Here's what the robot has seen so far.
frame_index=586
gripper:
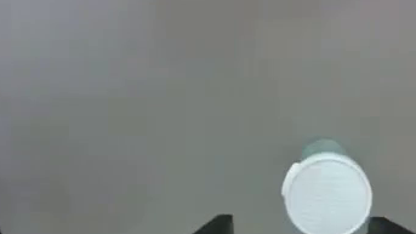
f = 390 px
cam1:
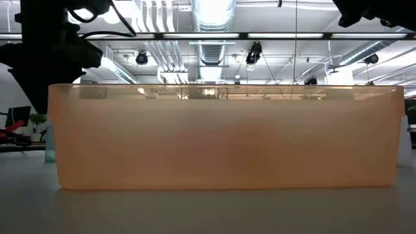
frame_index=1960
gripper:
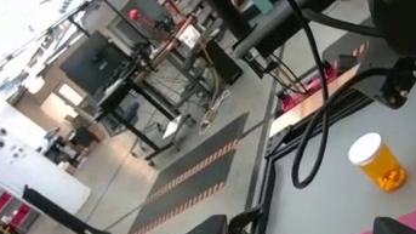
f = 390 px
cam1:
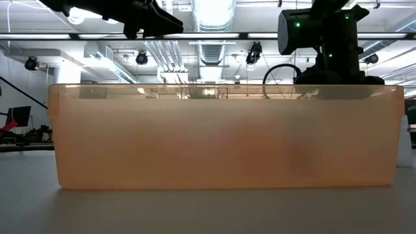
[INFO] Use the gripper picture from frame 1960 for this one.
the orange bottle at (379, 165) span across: 4.1cm
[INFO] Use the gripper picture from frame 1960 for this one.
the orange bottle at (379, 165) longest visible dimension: 7.8cm
